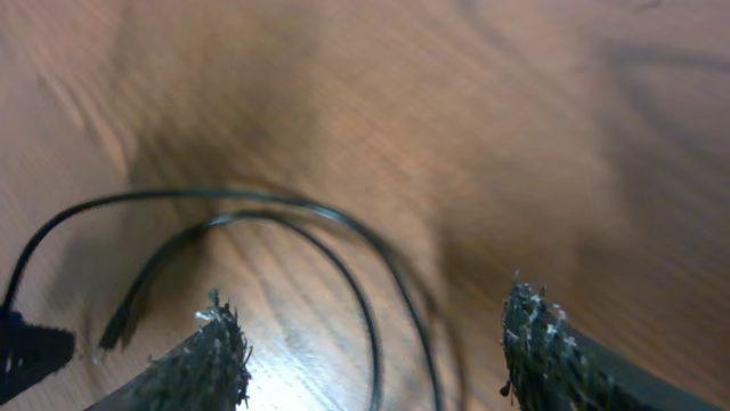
Q: What distance separates point x=237, y=259 from the camera (inches)?
A: ~8.6 inches
Q: What distance separates point x=321, y=113 from the camera (inches)?
A: ~9.5 inches
Q: What distance separates point x=282, y=222 from the camera (inches)?
A: ~8.7 inches
Q: What distance separates point x=152, y=177 from the camera (inches)?
A: ~9.8 inches
Q: What distance separates point x=670, y=93 from the camera (inches)?
A: ~8.1 inches
Q: What distance separates point x=543, y=183 from the camera (inches)?
A: ~8.0 inches
Q: Distance of point x=411, y=268 from the lens (inches)?
A: ~7.9 inches
Q: distance from point x=282, y=222 to point x=321, y=113 (inches)?
A: ~2.9 inches
